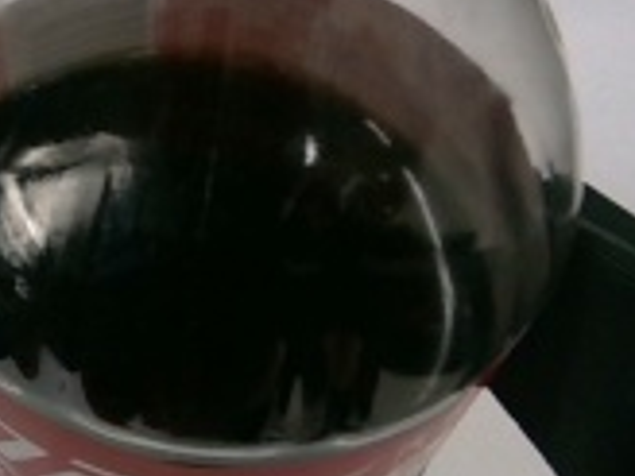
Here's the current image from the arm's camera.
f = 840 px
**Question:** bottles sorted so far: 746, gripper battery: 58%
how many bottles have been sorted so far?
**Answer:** 746 bottles

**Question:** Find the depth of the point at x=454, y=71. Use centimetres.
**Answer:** 7.1

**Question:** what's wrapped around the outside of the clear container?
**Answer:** a red label with white markings

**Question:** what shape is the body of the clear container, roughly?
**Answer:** round, with curved sides

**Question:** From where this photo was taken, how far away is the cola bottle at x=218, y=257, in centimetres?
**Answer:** 6.5

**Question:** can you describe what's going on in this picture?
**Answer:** it's a blurry close-up of a clear bottle holding a very dark liquid, with part of a red and white label along the bottom. light reflects off the bottle's surface. a black object and some pale surface show on the right side.

